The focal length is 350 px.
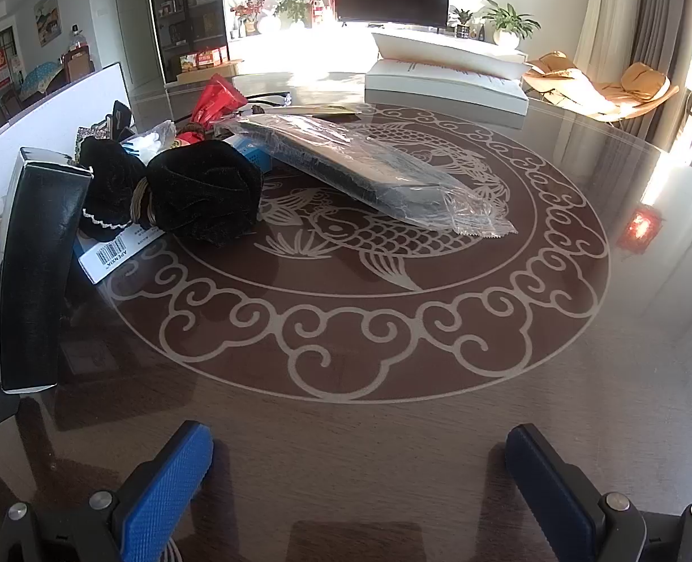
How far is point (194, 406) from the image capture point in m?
0.120

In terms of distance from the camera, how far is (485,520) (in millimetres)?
90

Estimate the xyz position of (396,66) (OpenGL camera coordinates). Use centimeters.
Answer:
(5.9, 26.9, -37.2)

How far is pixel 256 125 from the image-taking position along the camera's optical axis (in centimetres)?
21.3

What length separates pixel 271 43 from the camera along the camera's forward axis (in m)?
2.350

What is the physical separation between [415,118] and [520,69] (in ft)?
0.670

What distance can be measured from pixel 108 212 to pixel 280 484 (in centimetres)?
16.8

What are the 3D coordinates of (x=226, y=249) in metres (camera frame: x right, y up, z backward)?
(-0.064, 0.018, -0.180)

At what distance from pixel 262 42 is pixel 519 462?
3.175m

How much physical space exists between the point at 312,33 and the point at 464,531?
9.933 feet

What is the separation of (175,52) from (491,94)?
354.2cm

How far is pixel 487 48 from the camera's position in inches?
79.26

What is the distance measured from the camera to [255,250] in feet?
0.586

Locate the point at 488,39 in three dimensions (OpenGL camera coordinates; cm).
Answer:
(106.3, 192.8, -206.9)

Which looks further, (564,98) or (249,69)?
(249,69)

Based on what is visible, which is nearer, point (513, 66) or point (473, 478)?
point (473, 478)

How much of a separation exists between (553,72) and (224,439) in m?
1.927

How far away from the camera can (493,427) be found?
0.371 feet

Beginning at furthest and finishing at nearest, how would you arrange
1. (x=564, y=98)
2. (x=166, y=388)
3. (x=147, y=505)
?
1. (x=564, y=98)
2. (x=166, y=388)
3. (x=147, y=505)

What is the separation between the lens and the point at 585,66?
1.715 meters

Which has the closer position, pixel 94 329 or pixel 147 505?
pixel 147 505

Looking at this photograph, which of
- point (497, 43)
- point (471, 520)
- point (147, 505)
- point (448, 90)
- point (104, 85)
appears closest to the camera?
point (147, 505)

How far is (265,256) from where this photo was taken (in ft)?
0.574
